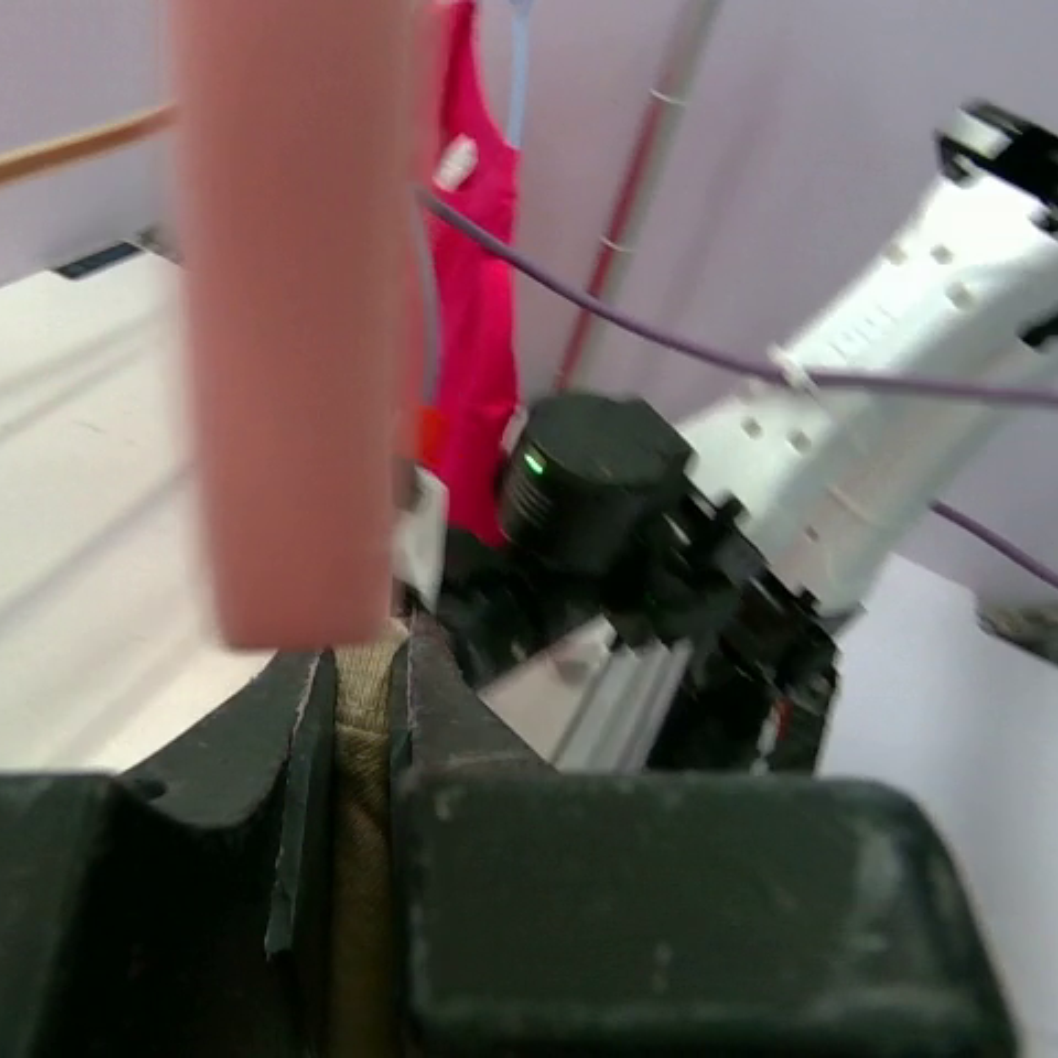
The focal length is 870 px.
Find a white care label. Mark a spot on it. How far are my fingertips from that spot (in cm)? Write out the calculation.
Where the fingertips would meet: pixel (375, 635), depth ≈ 14.9 cm
White care label: pixel (459, 159), depth ≈ 44.2 cm
Forward = object depth - fingertip depth = 44.2 - 14.9 = 29.3 cm
Right of the fingertips ≈ 3.2 cm
Down from the fingertips ≈ -21.0 cm
Total distance = sqrt(forward^2 + right^2 + down^2) = sqrt(29.3^2 + 3.2^2 + (-21.0)^2) = 36.2 cm
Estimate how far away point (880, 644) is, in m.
0.737
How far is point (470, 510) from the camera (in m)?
0.493
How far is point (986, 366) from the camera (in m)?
0.394
